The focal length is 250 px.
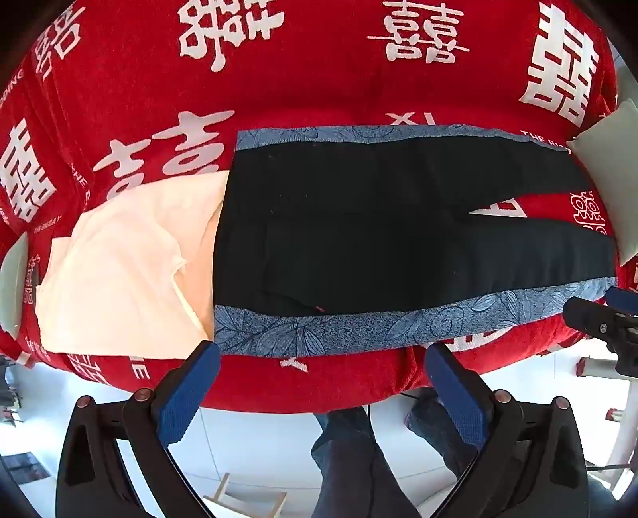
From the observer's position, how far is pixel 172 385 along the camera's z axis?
74 mm

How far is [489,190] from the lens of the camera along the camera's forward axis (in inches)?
12.13

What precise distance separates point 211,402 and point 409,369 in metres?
0.291

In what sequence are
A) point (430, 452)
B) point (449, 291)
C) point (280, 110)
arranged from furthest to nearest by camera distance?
point (430, 452) → point (280, 110) → point (449, 291)

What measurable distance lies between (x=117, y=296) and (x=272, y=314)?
26.8 centimetres

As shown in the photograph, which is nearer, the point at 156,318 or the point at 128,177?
the point at 156,318

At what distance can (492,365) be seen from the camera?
29.4 cm

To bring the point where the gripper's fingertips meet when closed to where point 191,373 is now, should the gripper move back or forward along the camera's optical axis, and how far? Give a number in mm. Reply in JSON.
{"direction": "back", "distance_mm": 46}

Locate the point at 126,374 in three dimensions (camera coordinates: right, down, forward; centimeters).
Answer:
(-34.0, 18.0, 30.1)

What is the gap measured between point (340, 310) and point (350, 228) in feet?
0.326

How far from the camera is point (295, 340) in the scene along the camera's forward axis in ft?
0.876

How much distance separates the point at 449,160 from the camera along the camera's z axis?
0.332 m

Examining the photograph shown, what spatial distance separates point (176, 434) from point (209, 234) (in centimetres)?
29.2

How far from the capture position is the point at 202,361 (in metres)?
0.094

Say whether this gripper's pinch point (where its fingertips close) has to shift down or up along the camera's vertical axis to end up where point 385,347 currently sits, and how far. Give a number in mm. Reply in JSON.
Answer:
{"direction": "down", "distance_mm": 54}

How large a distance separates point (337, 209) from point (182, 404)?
279 mm

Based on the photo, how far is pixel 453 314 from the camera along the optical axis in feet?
0.853

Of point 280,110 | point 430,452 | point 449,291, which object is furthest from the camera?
point 430,452

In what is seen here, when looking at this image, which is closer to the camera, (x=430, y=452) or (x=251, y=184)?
(x=251, y=184)

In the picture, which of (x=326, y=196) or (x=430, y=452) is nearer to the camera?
(x=326, y=196)

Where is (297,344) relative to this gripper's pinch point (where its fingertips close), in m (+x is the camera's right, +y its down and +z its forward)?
(-0.026, 0.047, 0.136)

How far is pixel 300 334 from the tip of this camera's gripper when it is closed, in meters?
0.145

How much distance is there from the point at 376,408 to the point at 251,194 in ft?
2.294

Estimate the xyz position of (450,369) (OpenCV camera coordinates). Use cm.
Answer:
(5.1, 3.9, 8.3)

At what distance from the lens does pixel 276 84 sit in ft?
1.095

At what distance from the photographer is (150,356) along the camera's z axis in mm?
283

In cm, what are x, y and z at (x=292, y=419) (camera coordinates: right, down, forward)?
(-9.6, 49.1, 70.6)
